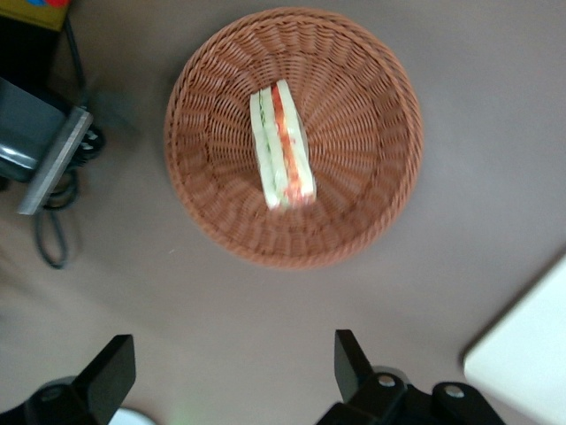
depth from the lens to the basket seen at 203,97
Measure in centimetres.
The camera sees the basket seen at 203,97 at a depth of 40.5 centimetres.
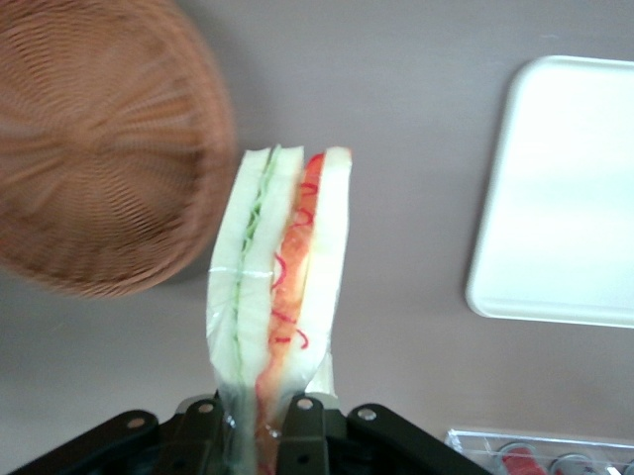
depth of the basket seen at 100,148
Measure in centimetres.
The camera sees the basket seen at 100,148 at a depth of 37.4 centimetres.
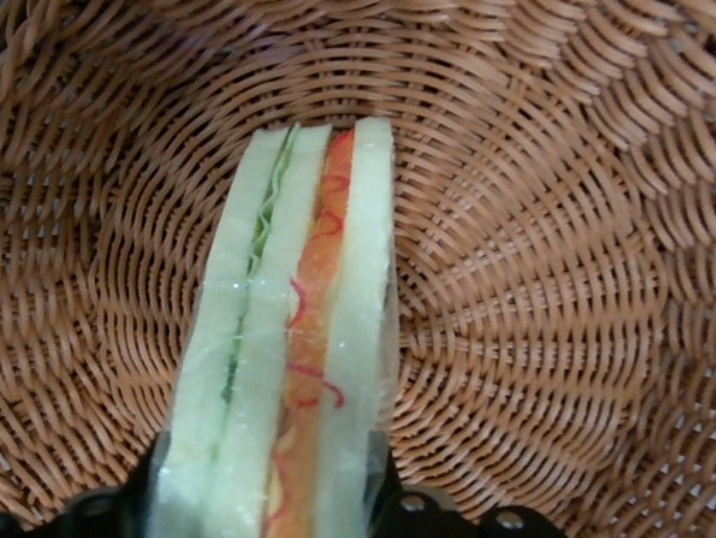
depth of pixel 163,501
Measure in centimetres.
The camera sees pixel 163,501 at a depth of 12.2 centimetres.
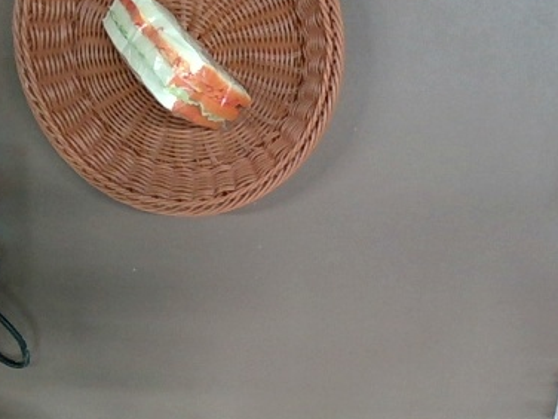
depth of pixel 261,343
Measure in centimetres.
The camera sees pixel 261,343 at a depth of 64.9 centimetres.
